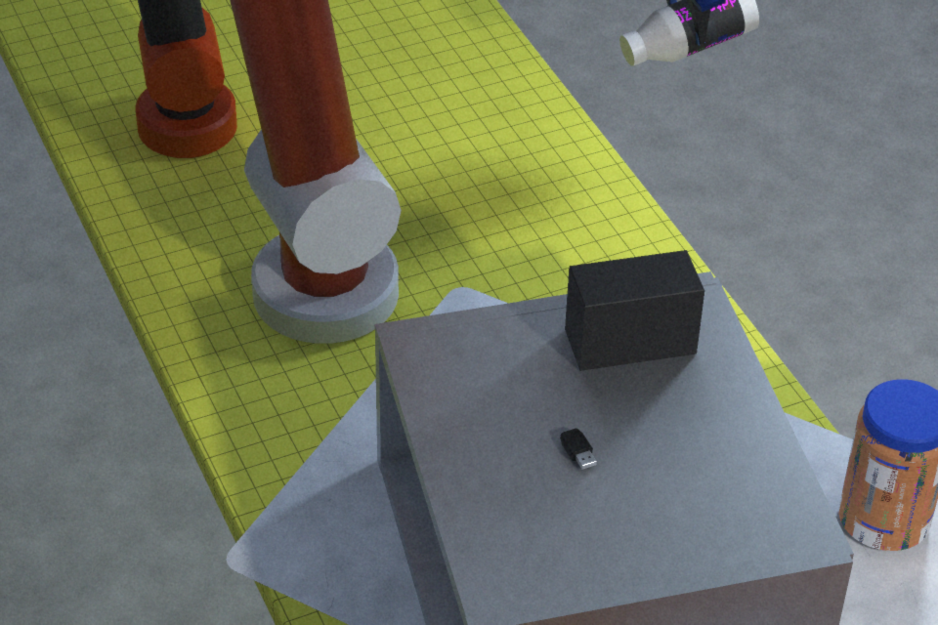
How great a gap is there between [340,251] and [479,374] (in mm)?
248

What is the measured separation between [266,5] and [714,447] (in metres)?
0.494

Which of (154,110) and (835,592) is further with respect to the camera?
(154,110)

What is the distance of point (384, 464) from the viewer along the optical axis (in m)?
1.771

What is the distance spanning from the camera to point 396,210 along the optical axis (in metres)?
1.834

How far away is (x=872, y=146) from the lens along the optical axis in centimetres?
356.6

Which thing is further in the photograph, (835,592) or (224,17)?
(224,17)

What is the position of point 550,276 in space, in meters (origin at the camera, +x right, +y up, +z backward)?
(0.077, 0.034, -1.969)

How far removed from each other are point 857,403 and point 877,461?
148.1 centimetres

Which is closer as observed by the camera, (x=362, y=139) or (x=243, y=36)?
(x=243, y=36)

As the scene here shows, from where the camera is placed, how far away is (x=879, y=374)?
124.67 inches

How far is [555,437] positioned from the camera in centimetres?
159.7

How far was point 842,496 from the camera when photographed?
173.6cm

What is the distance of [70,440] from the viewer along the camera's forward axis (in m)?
3.038

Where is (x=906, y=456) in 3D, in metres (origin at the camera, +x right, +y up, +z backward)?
(0.344, -0.113, -1.649)

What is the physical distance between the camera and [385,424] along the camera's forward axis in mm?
1744

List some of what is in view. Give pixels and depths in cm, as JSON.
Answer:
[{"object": "bottle", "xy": [679, 31], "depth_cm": 190.9}, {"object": "box", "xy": [633, 310], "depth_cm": 161.4}]

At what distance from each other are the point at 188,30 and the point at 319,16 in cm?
35.5
